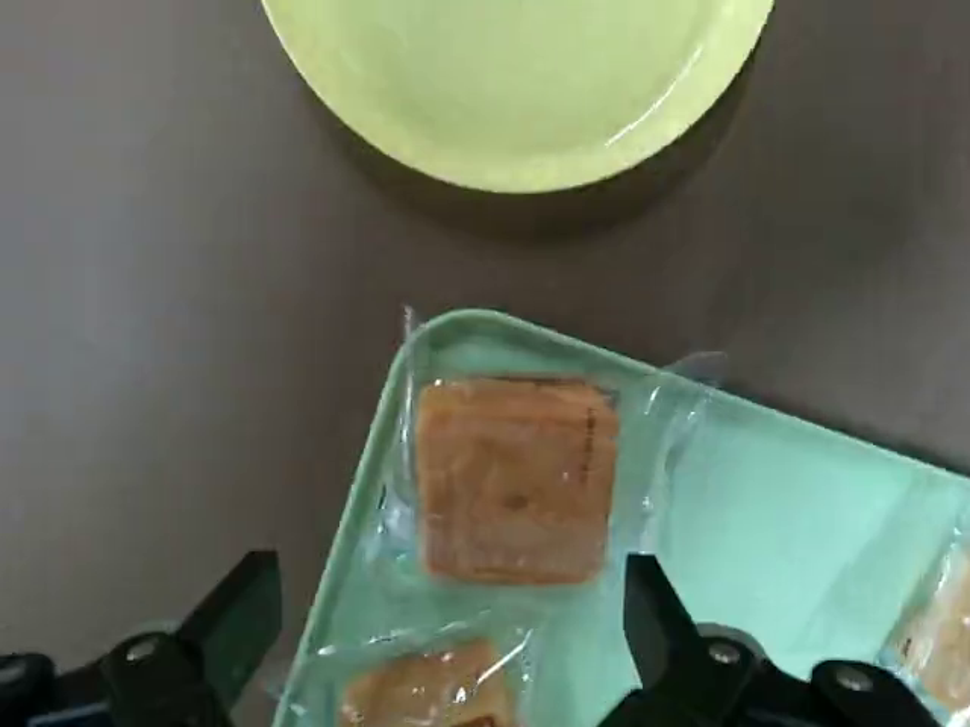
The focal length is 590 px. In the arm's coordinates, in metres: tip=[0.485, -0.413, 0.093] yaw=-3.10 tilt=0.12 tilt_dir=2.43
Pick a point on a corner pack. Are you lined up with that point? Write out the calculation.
Corner pack: at (514, 477)
Going straight down, the gripper lands at: (453, 481)
Offset right in the picture: about 0.022 m
Offset up in the picture: about 0.001 m
Picture right, in the arm's axes = (cos(yaw), sin(yaw)) = (cos(-3.10), sin(-3.10)) = (-0.999, -0.042)
Picture up, in the arm's axes = (-sin(yaw), cos(yaw)) = (0.042, -0.999)
Move = offset right * picture right + offset up * picture up = 0.022 * (-0.999, -0.042) + 0.001 * (0.042, -0.999) = (-0.022, -0.002) m
Target = tip + move = (0.485, -0.413) + (-0.022, -0.002) = (0.463, -0.415) m
Distance to move = sqrt((-0.022)^2 + (-0.002)^2) = 0.022 m
Lined up (within 0.02 m)? 0.022 >= 0.02, so no
